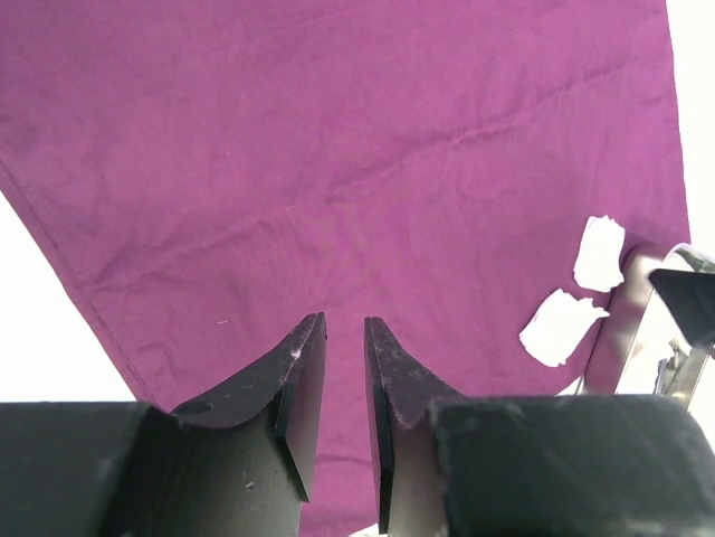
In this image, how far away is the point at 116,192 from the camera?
28.5 cm

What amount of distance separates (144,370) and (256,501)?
11.30 inches

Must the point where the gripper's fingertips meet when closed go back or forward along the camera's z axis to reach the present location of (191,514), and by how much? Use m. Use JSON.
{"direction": "back", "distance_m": 0.107}

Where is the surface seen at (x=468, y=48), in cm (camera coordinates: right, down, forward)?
(9.1, -19.1, 36.6)

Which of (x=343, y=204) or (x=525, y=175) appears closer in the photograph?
(x=343, y=204)

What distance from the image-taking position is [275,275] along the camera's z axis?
337 millimetres

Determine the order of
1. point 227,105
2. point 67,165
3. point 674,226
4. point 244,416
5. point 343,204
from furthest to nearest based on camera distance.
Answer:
1. point 674,226
2. point 343,204
3. point 227,105
4. point 67,165
5. point 244,416

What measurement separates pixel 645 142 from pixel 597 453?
0.547m

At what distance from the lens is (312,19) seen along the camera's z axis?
31.5 cm

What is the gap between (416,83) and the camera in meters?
0.354

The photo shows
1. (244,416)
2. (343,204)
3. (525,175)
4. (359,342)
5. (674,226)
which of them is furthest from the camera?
(674,226)

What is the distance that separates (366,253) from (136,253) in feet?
0.563

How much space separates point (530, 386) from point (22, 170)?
473 mm

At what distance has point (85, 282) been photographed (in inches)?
11.31

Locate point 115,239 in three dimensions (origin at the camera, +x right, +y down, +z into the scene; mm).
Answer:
(-164, -23, 290)

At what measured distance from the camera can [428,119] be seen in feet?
1.193

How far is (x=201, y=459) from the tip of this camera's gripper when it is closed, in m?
0.105

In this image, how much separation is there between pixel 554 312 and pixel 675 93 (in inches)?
10.97

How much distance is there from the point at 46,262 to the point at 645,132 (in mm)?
561

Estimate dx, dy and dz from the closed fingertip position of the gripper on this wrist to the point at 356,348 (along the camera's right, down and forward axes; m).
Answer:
(0.003, 0.047, 0.227)

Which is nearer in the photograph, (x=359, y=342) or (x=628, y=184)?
(x=359, y=342)

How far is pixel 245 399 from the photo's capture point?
3.05 inches

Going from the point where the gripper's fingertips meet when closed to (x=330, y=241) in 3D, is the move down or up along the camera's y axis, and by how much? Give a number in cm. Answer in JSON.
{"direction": "up", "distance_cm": 4.3}

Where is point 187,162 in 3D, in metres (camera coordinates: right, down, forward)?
(-0.119, -0.077, 0.299)

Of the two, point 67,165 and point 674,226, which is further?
point 674,226

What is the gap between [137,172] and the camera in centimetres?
28.8

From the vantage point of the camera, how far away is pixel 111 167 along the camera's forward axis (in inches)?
11.09
